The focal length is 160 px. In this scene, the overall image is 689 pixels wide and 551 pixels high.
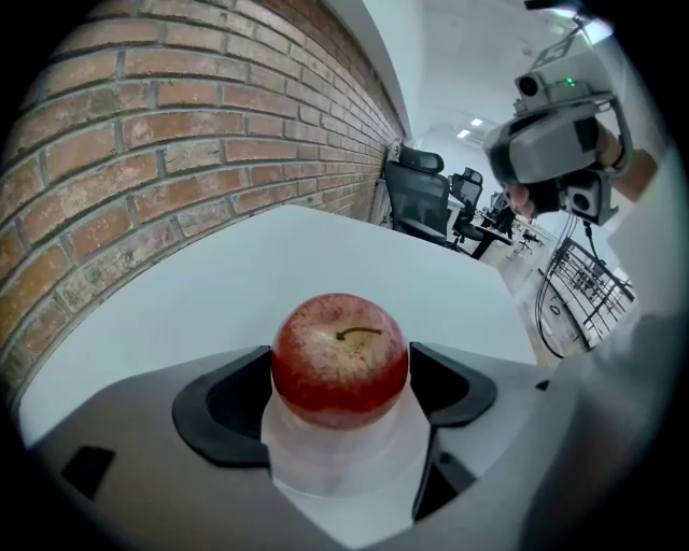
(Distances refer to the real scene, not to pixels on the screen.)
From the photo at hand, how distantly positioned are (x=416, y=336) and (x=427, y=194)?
106.9cm

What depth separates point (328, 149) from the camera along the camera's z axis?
21.38 inches

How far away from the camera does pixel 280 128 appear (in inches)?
12.50

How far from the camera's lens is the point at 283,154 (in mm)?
370

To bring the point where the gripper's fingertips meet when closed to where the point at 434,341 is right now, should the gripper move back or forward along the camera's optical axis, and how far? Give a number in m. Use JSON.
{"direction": "forward", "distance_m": 0.045}

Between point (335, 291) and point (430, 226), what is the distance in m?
1.013

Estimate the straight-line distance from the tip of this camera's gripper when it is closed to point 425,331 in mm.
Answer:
103

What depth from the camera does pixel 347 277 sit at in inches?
8.81

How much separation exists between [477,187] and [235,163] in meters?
2.663

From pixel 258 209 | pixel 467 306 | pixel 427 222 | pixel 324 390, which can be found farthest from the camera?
pixel 427 222

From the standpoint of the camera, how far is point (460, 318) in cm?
18.2

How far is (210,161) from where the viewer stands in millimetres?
216

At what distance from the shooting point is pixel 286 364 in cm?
7.2

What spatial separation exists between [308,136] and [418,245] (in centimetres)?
46.9

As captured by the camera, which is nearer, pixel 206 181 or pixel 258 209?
pixel 206 181

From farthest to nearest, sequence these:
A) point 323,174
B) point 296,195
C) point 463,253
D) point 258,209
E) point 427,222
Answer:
point 463,253 → point 427,222 → point 323,174 → point 296,195 → point 258,209

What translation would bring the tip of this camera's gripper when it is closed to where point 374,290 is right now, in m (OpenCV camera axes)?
(0.034, -0.030, 0.099)

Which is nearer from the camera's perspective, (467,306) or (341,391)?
(341,391)

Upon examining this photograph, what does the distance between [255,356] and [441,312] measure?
0.682 feet

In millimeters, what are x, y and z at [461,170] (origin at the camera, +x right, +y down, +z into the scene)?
(3036, -2581, 3172)

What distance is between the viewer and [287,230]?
12.42 inches

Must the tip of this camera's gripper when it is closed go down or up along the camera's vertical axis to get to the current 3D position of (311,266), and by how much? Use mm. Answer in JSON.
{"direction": "up", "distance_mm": 62}

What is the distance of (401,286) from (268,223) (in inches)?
11.84

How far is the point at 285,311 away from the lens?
6.68 inches

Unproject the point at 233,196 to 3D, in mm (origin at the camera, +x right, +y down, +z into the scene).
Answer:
(-234, -163, 293)

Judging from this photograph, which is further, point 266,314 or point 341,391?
point 266,314

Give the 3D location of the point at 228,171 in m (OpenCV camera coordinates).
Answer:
(-0.230, -0.205, 0.260)
